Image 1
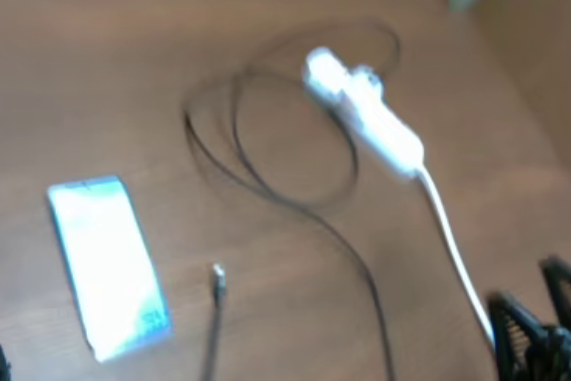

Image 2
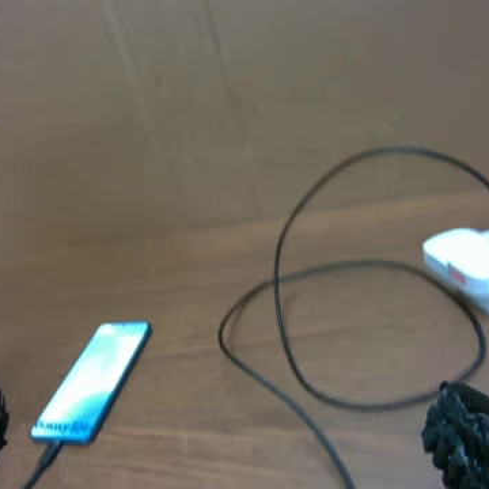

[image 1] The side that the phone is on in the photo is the left.
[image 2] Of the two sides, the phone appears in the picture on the left.
